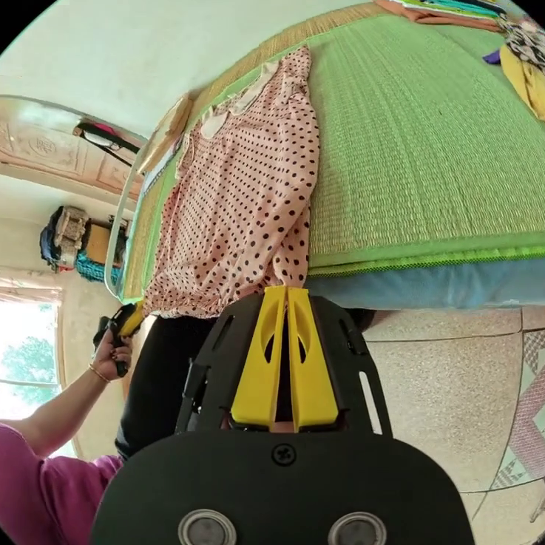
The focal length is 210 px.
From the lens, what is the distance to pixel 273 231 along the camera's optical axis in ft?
0.812

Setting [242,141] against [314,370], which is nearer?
[314,370]

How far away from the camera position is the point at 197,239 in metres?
0.434

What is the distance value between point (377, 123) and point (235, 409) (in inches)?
13.53

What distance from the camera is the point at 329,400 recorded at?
0.194ft

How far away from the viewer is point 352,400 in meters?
0.058

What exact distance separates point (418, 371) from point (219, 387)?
0.755 meters

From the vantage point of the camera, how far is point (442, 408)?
44.5 centimetres

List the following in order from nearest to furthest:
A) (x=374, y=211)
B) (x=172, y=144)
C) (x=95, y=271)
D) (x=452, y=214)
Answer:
(x=452, y=214), (x=374, y=211), (x=172, y=144), (x=95, y=271)

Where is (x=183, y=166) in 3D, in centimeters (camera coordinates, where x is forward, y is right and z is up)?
(61.1, -29.4, 35.7)

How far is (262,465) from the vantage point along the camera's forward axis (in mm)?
37

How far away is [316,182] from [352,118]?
12.8 centimetres

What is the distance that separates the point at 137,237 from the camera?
0.859m

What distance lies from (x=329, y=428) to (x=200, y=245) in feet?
1.346

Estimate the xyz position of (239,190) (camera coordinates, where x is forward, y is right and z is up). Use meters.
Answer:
(0.384, -0.064, 0.159)

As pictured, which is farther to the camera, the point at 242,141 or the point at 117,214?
the point at 117,214

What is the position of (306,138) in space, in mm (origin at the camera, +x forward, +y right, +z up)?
(290, 51, 213)

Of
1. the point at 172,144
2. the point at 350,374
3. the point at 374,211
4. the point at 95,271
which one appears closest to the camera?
the point at 350,374

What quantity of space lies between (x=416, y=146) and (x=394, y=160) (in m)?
0.037

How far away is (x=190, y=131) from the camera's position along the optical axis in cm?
66.6

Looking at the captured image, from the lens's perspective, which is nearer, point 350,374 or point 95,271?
point 350,374

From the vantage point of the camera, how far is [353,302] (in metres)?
0.247

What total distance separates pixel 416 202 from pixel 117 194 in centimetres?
254.7
